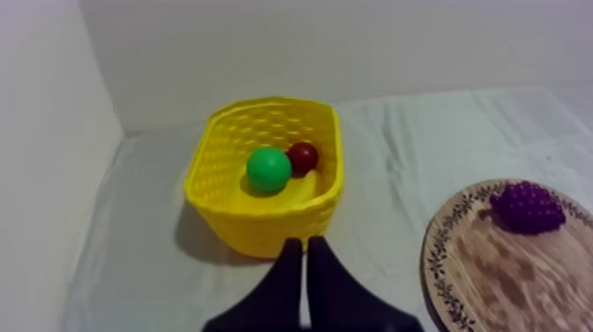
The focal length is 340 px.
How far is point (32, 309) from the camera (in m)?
0.334
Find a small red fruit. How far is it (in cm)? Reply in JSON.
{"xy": [303, 157], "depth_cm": 52.2}
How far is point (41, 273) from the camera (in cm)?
37.6
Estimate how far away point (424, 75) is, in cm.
67.7
